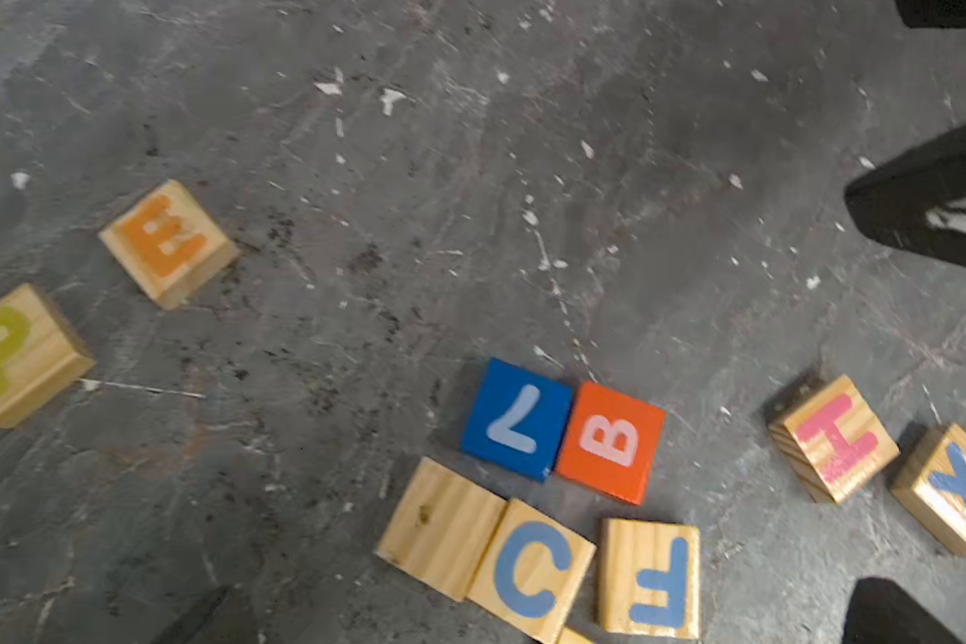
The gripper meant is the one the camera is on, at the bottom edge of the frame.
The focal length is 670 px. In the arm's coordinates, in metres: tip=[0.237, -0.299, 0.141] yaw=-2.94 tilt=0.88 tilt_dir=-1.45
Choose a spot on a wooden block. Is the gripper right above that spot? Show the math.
Wooden block: pixel (17, 356)
Spot straight below the gripper: (512, 594)
Error right in the image ~ -0.155 m
Error up in the image ~ 0.062 m
Image right, in the arm's axes = (cos(yaw), sin(yaw)) = (cos(-2.94), sin(-2.94)) = (-0.980, -0.200)
Image up, in the arm's axes = (-sin(yaw), cos(yaw)) = (0.200, -0.980)
Move = error right * image right + error up * image up = -0.155 * (-0.980, -0.200) + 0.062 * (0.200, -0.980) = (0.164, -0.030) m
Target = tip + move = (0.237, -0.299) + (0.164, -0.030) = (0.401, -0.329) m
Distance to move = sqrt(0.164**2 + (-0.030)**2) = 0.167 m
Lined up (within 0.02 m)? 0.167 >= 0.02, so no
